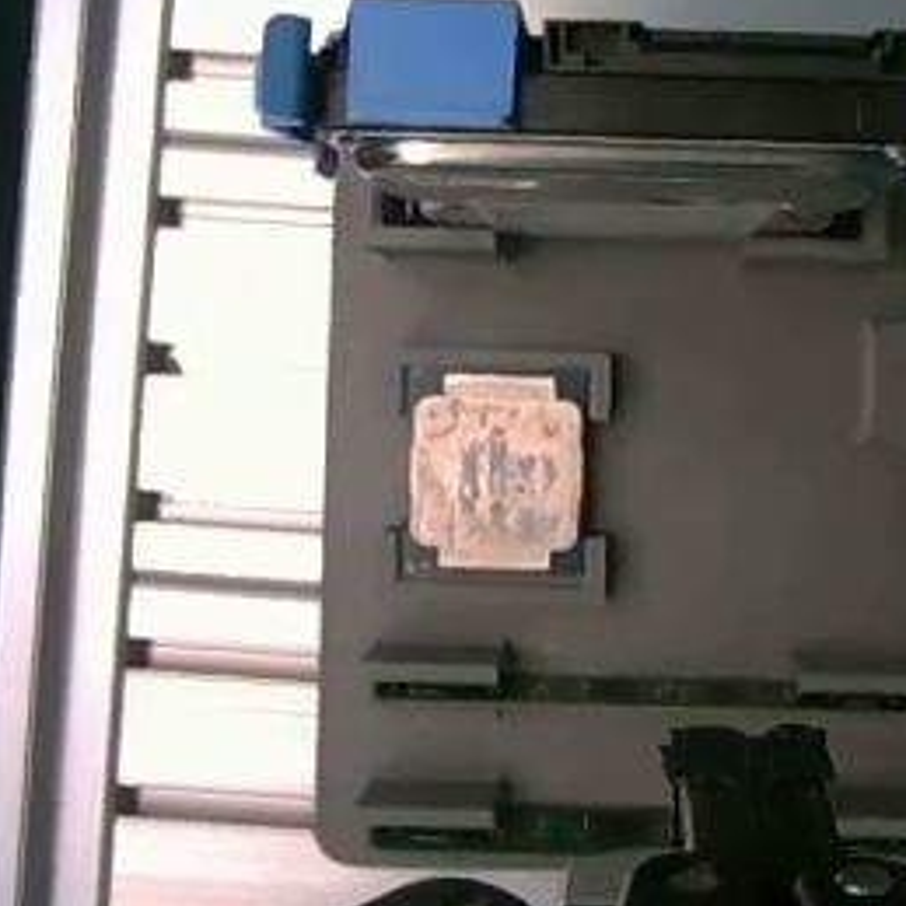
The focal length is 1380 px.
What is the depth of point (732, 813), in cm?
12.9
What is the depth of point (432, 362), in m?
0.35
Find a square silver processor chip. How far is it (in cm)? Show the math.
Pixel: (494, 480)
Endpoints: (496, 376), (496, 568)
Size in pixels = 568 - 376 = 192 px
Actual size ≈ 4.9 cm
Depth = focal length · actual size / size in pixels = 1380 · 4.9 / 192 = 35.2 cm
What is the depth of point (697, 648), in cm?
36.2
